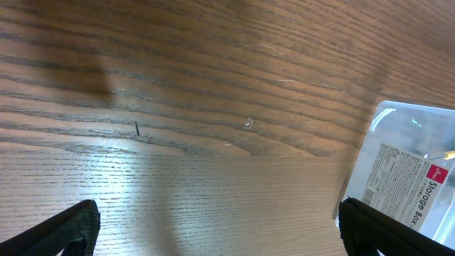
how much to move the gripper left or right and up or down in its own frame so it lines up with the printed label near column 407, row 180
The alignment correction needed for the printed label near column 407, row 180 in gripper coordinates is 6.4 inches right and 2.4 inches down.
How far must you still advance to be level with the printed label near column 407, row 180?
The forward distance from the fingertips along the tool axis to the printed label near column 407, row 180 is 3.8 inches.
